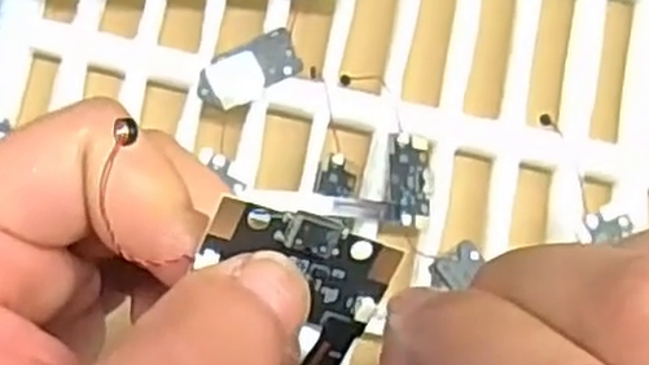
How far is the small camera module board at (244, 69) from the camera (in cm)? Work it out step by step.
Opposite edges: (199, 96), (295, 50)
Physical span ≈ 4.1 cm
Span in pixels = √((295 - 199)² + (96 - 50)²) = 106 px
Focal length ≈ 880 px
Depth = focal length · physical span / span in pixels = 880 · 4.1 / 106 = 34.0 cm
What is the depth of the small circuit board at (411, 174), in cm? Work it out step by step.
Opposite edges: (411, 135), (406, 227)
Physical span ≈ 3.5 cm
Span in pixels = √((411 - 406)² + (227 - 135)²) = 92 px
Depth = focal length · physical span / span in pixels = 880 · 3.5 / 92 = 33.5 cm
